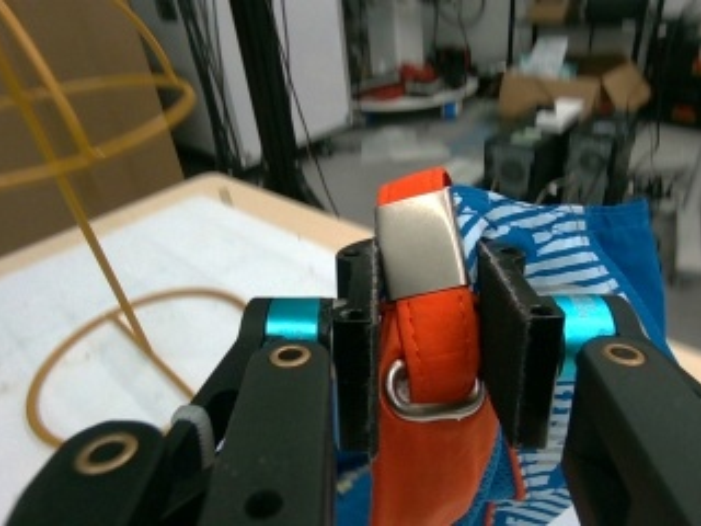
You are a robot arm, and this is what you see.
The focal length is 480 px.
(1) What does the metal buckle at 417,224 measure across?
A. 30 mm
B. 17 mm
Solution: B
